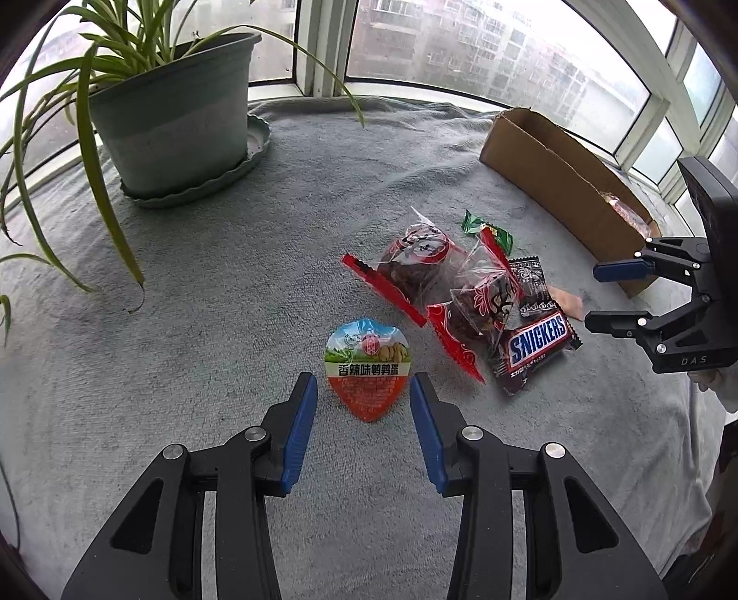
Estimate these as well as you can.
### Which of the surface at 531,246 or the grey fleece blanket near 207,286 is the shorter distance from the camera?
grey fleece blanket near 207,286

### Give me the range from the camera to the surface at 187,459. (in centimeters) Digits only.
6

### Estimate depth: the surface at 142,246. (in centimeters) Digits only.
16

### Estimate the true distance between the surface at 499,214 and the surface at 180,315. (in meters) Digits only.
0.26

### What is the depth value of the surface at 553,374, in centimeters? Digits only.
16

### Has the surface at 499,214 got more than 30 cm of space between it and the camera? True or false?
False

